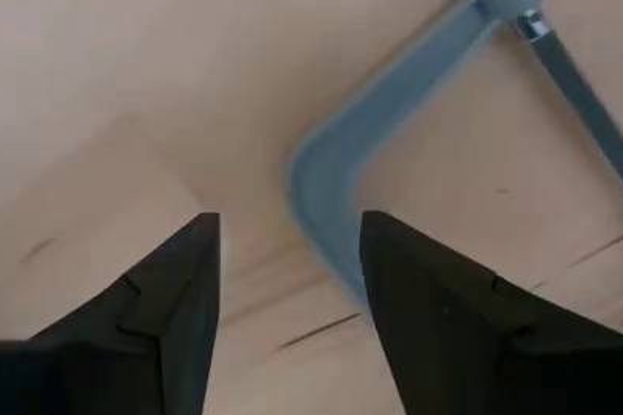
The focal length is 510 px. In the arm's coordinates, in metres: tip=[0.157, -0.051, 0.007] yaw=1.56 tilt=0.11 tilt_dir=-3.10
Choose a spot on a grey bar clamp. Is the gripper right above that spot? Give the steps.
Grey bar clamp: at (360, 132)
Going straight down, the gripper lands at: (285, 204)
Offset right in the picture ≈ 0.019 m
Offset up in the picture ≈ 0.018 m
Picture right, in the arm's axes = (cos(yaw), sin(yaw)) = (cos(1.56), sin(1.56)) = (0.011, 1.000)
Picture up, in the arm's axes = (-sin(yaw), cos(yaw)) = (-1.000, 0.011)
Move = offset right · picture right + offset up · picture up = 0.019 · (0.011, 1.000) + 0.018 · (-1.000, 0.011) = (-0.018, 0.019) m
Target = tip + move = (0.157, -0.051) + (-0.018, 0.019) = (0.139, -0.032) m
Length of the move = √((-0.018)² + 0.019²) = 0.026 m
Lined up (within 0.02 m)? 0.026 ≥ 0.02, so no
